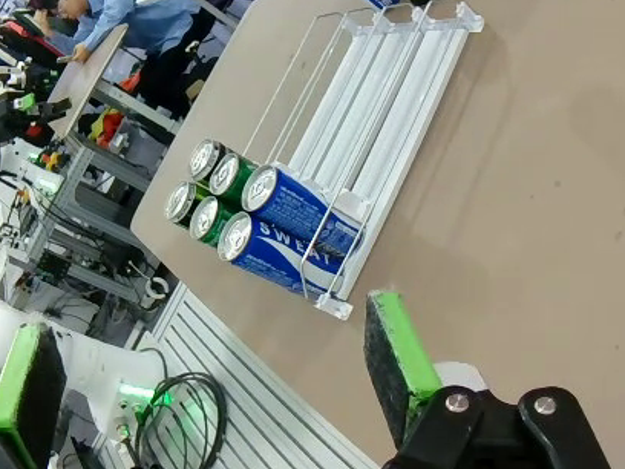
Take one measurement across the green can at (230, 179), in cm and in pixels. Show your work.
True size ~ 5.1 cm
Endpoints: (222, 199), (241, 157)
Size in the image = sqrt((241 - 222)**2 + (199 - 157)**2) = 46 px
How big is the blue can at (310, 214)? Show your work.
True size ~ 13.7 cm
Endpoints: (247, 181), (358, 240)
Size in the image = sqrt((358 - 247)**2 + (240 - 181)**2) = 126 px
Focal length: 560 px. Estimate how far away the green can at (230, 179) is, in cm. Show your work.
Distance from the camera = focal length * true size / size in the image = 560 * 5.1 / 46 = 62.1 cm
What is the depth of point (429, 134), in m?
0.599
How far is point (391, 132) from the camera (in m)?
0.644
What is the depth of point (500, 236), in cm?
46.6
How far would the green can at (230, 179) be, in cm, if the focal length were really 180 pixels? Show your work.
Distance from the camera = focal length * true size / size in the image = 180 * 5.1 / 46 = 20.0 cm
